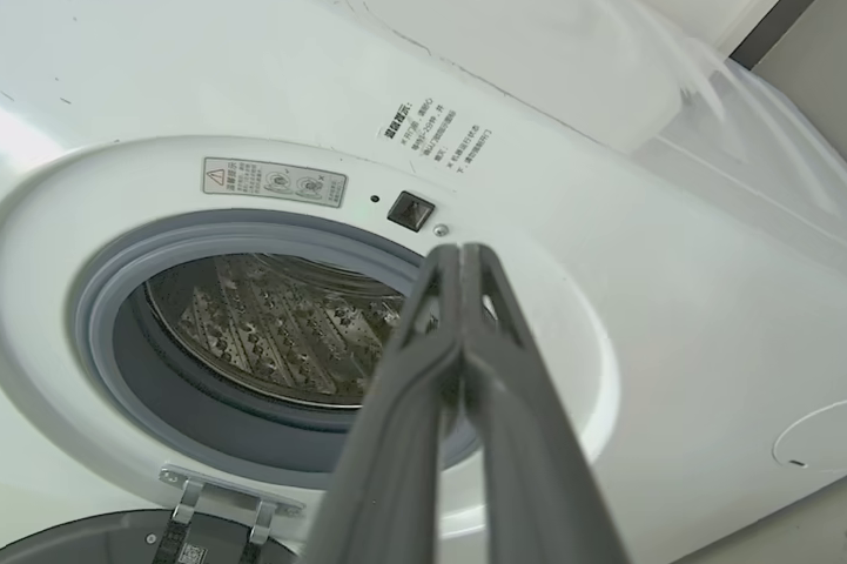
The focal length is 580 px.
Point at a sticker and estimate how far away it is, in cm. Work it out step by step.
Position in the image: (229, 174)
Edge pixels: (203, 173), (344, 189)
Size in pixels = √((344 − 203)² + (189 − 173)²) = 142 px
Physical size ≈ 8.1 cm
Depth = focal length × physical size ÷ size in pixels = 580 × 8.1 ÷ 142 = 33.1 cm
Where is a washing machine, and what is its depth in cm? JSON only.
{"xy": [188, 66], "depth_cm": 27.1}
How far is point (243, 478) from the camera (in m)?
0.559
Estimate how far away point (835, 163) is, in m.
0.619
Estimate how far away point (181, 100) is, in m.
0.282
